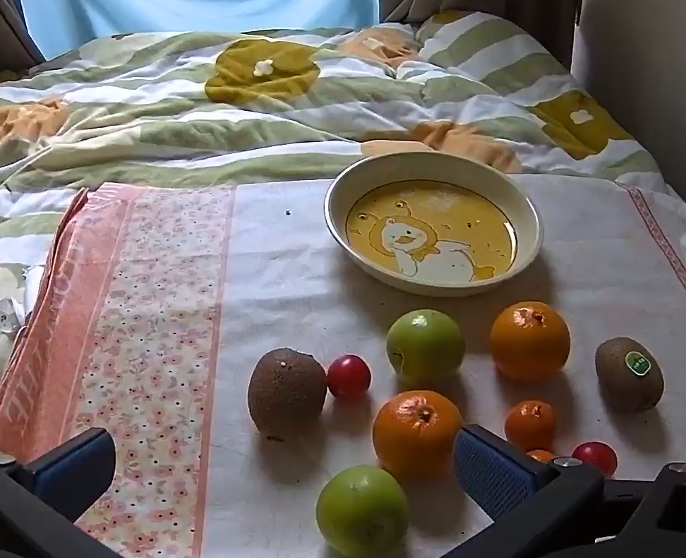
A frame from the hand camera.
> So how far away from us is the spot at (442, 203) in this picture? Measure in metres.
Around 0.525 m
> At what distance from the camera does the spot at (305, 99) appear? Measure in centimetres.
Around 102.3 cm
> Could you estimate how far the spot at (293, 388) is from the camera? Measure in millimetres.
Around 333 mm
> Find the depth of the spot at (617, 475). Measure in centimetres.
Around 32.3 cm
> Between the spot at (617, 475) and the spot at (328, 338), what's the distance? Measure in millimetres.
Around 246 mm
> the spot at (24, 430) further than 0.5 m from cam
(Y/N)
N
